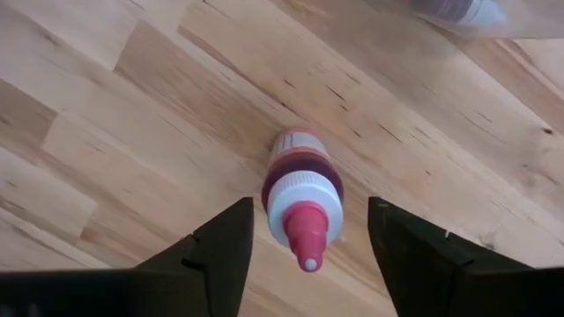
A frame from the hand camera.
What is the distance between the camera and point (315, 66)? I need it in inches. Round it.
7 in.

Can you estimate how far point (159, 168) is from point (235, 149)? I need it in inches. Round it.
2 in.

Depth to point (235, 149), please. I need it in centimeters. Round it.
19 cm.

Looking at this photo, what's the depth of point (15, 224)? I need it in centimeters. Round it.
21 cm.

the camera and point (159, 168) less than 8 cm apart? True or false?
False.

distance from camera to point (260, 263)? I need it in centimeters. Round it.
21 cm.

